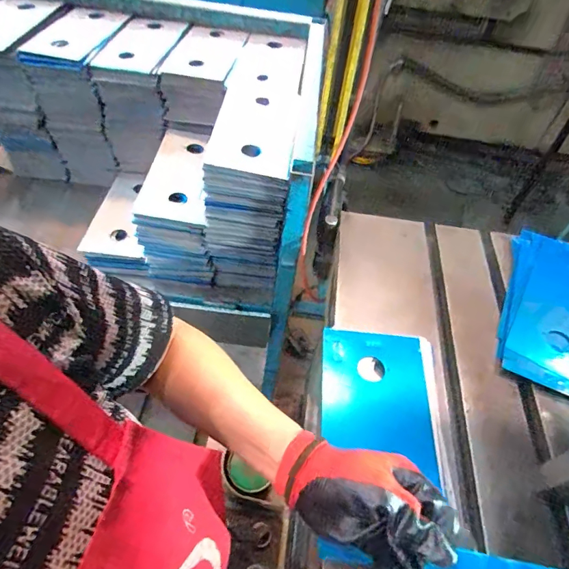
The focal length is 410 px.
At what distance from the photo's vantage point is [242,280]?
95.6cm

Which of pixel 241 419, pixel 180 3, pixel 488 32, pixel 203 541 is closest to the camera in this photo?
pixel 203 541

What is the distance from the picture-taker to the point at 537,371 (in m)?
0.595

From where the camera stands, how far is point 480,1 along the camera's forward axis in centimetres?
185.2

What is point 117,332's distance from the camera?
12.15 inches

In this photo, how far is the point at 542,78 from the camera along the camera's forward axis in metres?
2.038

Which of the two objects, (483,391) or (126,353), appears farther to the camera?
(483,391)

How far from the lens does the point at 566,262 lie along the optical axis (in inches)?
28.98

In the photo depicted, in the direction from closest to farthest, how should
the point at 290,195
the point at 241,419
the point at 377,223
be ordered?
the point at 241,419 → the point at 290,195 → the point at 377,223

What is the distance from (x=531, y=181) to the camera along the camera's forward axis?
241.1 centimetres

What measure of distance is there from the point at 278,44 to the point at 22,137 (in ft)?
2.275

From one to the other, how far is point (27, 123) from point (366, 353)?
1014 millimetres

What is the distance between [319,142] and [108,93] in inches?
21.35

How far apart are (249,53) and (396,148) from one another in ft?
5.688

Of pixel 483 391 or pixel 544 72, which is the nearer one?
pixel 483 391

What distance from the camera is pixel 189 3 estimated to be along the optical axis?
1007 mm

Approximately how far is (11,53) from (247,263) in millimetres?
679

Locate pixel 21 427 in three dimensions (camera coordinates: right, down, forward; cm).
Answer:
(-12.9, 7.0, 19.9)

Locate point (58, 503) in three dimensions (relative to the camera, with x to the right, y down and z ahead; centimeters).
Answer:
(-11.1, 10.8, 20.0)

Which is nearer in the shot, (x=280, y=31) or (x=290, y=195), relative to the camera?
(x=290, y=195)

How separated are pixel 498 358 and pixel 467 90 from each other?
2125 mm

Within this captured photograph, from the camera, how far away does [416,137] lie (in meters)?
2.490

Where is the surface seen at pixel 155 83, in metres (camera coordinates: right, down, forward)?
(-0.286, -0.446, 0.901)
